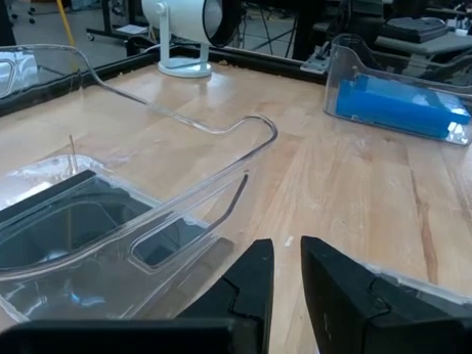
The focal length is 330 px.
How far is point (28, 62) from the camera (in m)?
0.46
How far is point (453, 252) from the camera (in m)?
0.30
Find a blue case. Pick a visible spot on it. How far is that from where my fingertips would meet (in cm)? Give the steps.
Where the fingertips would meet: at (284, 245), depth: about 11.0 cm
Blue case: at (418, 111), depth: about 51.4 cm
Forward = object depth - fingertip depth = 51.4 - 11.0 = 40.4 cm
Right of the fingertips: about 24.7 cm
Down from the fingertips: about -13.9 cm
Total distance = sqrt(forward^2 + right^2 + down^2) = sqrt(40.4^2 + 24.7^2 + (-13.9)^2) = 49.4 cm
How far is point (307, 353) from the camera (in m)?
0.20
